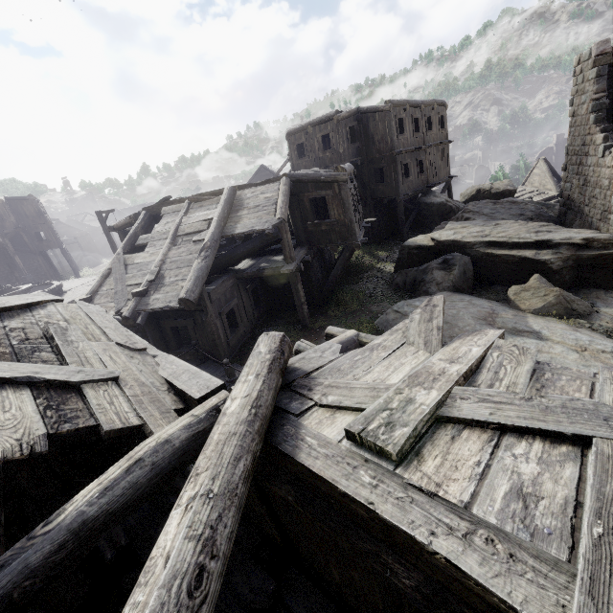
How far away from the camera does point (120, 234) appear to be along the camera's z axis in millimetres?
15352

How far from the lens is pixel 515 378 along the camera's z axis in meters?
3.24

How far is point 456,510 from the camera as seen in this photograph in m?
1.98

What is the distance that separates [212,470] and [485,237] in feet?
46.1

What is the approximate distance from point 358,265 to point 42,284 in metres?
23.3

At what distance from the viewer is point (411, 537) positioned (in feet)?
6.29

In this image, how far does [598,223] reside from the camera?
13039 millimetres

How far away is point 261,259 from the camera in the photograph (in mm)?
13211

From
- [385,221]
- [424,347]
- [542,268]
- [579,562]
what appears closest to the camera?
[579,562]

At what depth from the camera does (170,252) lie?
1159cm

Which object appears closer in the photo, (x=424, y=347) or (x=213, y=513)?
(x=213, y=513)

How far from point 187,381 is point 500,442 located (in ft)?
11.3

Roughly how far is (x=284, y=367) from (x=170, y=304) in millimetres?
7408

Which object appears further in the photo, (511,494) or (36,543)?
(36,543)

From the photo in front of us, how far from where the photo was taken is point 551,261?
35.6ft

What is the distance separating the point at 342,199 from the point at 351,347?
29.4 feet

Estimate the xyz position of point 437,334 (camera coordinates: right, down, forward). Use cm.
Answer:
(183, 40, 429)

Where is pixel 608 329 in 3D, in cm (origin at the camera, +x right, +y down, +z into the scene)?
(860, 67, 873)

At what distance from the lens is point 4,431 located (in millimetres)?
2586

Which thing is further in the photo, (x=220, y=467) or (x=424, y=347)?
(x=424, y=347)

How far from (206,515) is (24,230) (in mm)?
42120

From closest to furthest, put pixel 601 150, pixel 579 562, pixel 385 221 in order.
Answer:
1. pixel 579 562
2. pixel 601 150
3. pixel 385 221

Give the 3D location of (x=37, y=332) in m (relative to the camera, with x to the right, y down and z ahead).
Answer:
(-3.90, 0.38, 4.45)
